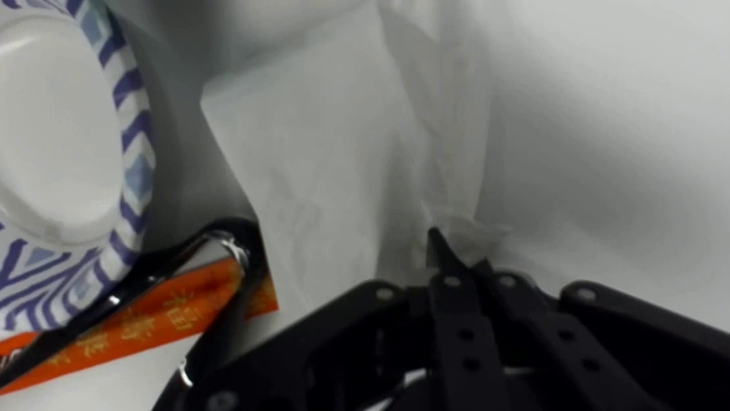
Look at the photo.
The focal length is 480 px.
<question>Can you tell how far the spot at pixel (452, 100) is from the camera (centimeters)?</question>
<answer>15.8 cm or so.</answer>
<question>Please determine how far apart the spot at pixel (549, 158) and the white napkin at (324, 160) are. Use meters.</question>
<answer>Around 0.075 m, point to point.</answer>
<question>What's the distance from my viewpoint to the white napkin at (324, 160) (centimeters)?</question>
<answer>17.0 cm or so.</answer>
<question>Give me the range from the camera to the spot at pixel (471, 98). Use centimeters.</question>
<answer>That's 15.8 cm.</answer>
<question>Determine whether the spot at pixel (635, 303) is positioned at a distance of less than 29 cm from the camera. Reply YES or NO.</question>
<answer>YES.</answer>
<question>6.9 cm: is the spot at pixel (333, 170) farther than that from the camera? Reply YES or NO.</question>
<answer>YES.</answer>
